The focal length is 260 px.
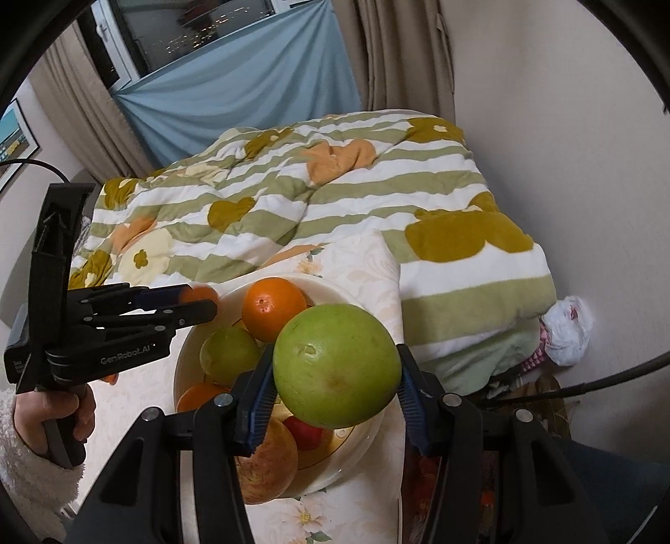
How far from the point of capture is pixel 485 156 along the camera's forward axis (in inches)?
30.10

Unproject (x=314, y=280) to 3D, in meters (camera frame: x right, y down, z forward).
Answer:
(-0.019, -0.005, 0.233)

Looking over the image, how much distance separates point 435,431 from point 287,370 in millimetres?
54

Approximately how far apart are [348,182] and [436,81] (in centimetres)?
75.2

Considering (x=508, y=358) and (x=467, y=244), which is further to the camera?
(x=508, y=358)

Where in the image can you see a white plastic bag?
[568, 331]

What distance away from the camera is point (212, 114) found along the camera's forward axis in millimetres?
1084

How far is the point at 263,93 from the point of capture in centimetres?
103.3

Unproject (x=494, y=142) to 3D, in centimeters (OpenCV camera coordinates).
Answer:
(54.9, -49.8, 66.2)

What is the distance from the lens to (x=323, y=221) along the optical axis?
0.606 metres

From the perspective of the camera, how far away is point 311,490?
0.139 metres

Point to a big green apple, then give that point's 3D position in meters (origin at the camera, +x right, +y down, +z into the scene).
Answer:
[337,370], at (0.001, 0.028, 0.082)

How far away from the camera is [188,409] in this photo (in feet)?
0.555

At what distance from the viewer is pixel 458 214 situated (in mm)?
409

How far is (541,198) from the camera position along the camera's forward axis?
19.75 inches

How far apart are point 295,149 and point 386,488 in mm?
920

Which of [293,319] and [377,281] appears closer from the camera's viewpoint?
[293,319]

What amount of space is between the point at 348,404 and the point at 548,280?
0.404 meters

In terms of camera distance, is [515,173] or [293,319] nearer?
[293,319]
